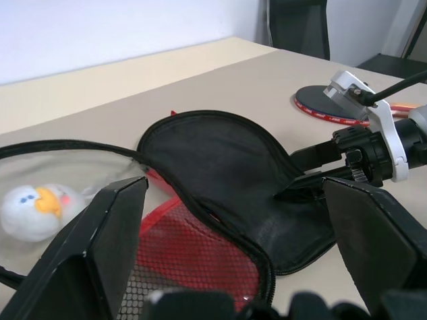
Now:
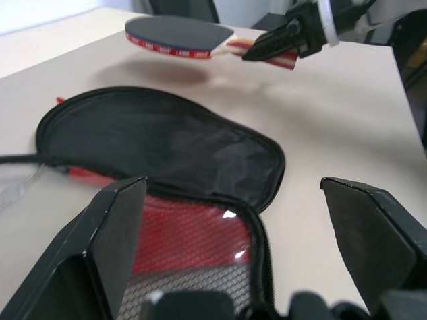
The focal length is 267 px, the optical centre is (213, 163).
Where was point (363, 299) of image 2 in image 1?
on the gripper
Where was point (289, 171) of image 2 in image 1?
hidden
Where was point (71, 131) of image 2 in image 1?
[173, 139]
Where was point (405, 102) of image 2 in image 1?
out of view
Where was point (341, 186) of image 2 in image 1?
on the gripper
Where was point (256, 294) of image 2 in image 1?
out of view
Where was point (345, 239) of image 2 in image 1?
on the gripper
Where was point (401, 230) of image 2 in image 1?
on the gripper
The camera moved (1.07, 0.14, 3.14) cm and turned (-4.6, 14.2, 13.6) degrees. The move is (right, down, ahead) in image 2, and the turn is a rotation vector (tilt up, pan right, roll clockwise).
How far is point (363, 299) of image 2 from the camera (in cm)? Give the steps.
Same point in image 1: it moves with the camera, so can't triangulate
Depth ≈ 7.5 cm
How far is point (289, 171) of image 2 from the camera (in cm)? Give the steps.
Same point in image 1: hidden, so can't triangulate
Depth ≈ 26.8 cm
